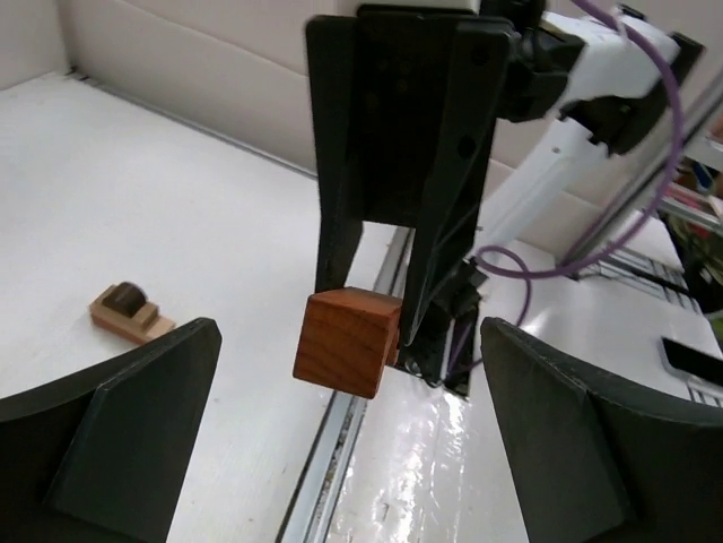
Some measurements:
Between the spot at column 289, row 482 and the spot at column 127, row 278, what's closest to the camera? Answer: The spot at column 289, row 482
Can you tell how much farther the camera is from the spot at column 261, row 239 than from the spot at column 603, row 130 (inches)? Answer: 8.2 inches
Give an estimate of the distance between the spot at column 261, row 239 and the spot at column 78, row 221. Report lengths in inches. Answer: 9.6 inches
Can you measure the spot at column 127, row 278 to the spot at column 517, row 267 (inches)? Answer: 24.7 inches
How far are the spot at column 289, row 482 and the spot at column 638, row 135 from each other (inches)? Answer: 20.1 inches
Depth of the spot at column 517, row 267 minus depth of the spot at column 78, row 221 (inches)? Answer: 8.3 inches
the depth at the spot at column 638, row 135 (inches)? Answer: 18.2 inches
